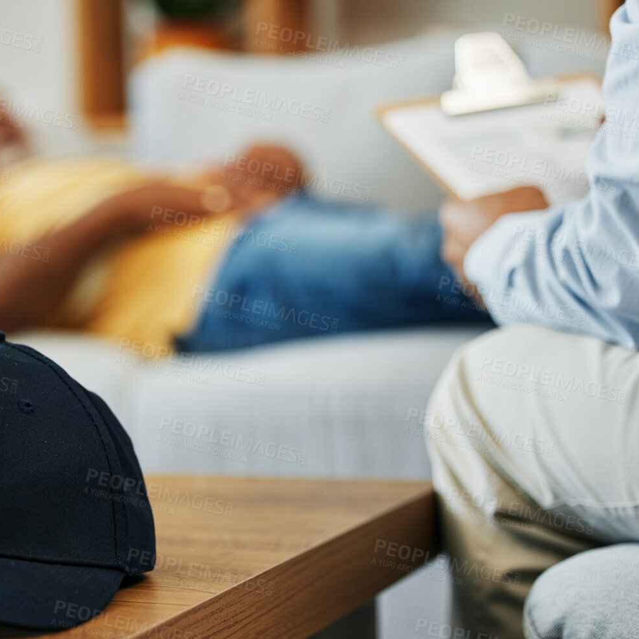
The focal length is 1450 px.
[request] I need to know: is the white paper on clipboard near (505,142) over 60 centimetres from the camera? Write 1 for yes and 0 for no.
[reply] 1
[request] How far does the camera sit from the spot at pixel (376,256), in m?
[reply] about 1.739 metres
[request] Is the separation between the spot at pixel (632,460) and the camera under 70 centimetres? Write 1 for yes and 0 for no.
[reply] 0
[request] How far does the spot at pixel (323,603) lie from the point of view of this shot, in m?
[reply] about 1.175 metres
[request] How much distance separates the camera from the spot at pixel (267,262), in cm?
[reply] about 180.0 centimetres
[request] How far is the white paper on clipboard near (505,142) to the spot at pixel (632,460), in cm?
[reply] about 41.7 centimetres
